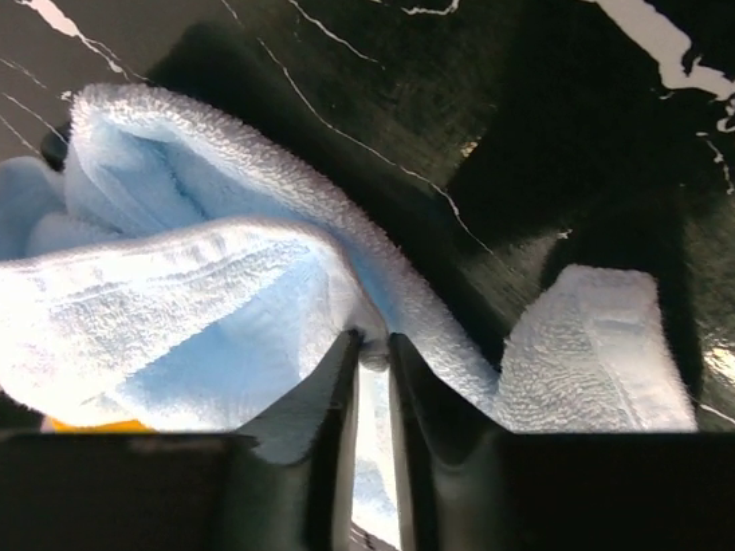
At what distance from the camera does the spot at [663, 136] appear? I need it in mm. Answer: 93 mm
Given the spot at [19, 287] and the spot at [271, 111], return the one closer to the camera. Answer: the spot at [271, 111]
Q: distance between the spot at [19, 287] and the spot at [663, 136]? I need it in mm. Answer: 180 mm
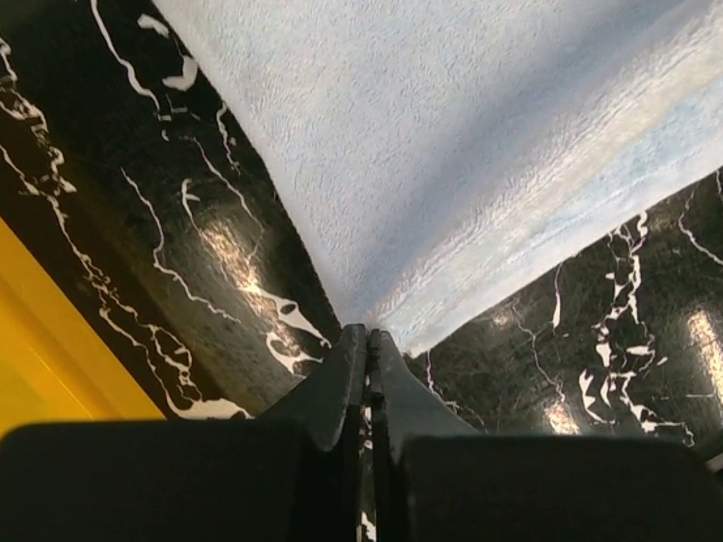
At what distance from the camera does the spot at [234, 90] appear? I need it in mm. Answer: 203 mm
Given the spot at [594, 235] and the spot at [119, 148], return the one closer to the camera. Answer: the spot at [119, 148]
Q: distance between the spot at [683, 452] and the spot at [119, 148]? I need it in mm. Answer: 222 mm
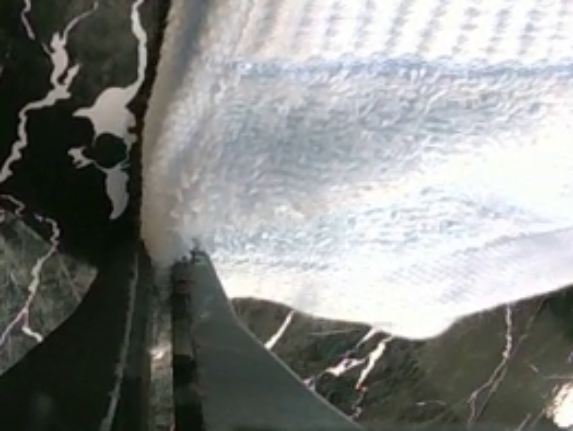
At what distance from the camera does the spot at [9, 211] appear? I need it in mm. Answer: 128 mm
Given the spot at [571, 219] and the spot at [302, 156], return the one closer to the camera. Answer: the spot at [302, 156]
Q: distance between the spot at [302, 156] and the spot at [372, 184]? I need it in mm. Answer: 19 mm
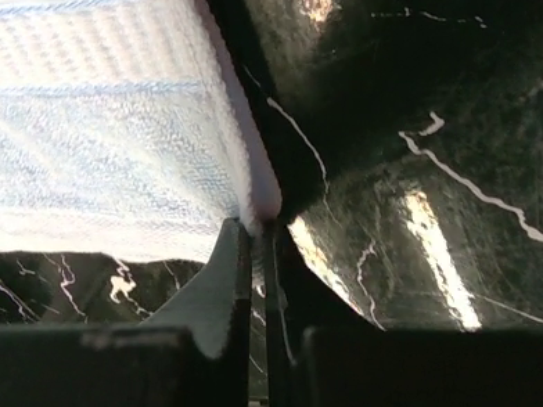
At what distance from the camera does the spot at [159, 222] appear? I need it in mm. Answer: 163 mm
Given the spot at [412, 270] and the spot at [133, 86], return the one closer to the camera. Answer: the spot at [133, 86]
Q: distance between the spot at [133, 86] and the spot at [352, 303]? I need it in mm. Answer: 95 mm
